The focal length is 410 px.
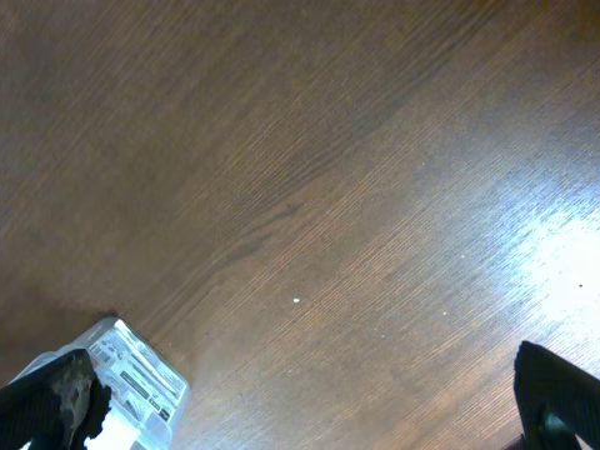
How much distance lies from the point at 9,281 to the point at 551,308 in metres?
0.504

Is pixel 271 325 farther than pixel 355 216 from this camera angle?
Yes

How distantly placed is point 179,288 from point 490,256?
279mm

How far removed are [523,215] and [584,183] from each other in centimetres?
5.4

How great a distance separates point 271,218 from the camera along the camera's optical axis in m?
0.355

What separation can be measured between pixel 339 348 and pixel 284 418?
94 mm

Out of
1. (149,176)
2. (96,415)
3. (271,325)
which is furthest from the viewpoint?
(271,325)

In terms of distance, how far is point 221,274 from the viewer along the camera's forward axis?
36.8cm

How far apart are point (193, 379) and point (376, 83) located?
32.0 cm

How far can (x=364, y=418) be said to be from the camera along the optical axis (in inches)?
15.56

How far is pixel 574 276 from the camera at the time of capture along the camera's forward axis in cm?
35.5

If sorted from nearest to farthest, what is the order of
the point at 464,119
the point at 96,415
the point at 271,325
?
the point at 96,415 → the point at 464,119 → the point at 271,325

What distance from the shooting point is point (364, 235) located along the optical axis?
35.5 centimetres

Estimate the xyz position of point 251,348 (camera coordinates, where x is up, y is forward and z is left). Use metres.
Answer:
(-0.117, 0.384, 0.046)

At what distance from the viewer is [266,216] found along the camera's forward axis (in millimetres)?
355

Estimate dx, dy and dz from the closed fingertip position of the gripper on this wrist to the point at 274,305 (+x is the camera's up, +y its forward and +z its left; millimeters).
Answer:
(-39, 278, 21)

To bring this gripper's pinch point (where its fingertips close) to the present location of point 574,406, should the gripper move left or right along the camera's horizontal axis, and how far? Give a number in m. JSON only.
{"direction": "right", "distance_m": 0.051}

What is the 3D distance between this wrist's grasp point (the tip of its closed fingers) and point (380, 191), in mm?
267

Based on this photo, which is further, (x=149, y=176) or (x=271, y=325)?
(x=271, y=325)

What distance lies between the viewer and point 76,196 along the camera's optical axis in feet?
1.176

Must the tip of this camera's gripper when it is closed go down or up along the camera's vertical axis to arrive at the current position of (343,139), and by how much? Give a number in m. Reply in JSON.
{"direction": "up", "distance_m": 0.105}

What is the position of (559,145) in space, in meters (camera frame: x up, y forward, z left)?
(0.064, 0.331, -0.209)

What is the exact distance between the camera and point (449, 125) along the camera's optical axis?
13.03 inches

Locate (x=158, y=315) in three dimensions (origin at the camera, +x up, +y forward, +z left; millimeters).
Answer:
(-86, 381, 135)

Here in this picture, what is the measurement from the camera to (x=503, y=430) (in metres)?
0.392

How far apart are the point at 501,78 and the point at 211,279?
295 mm
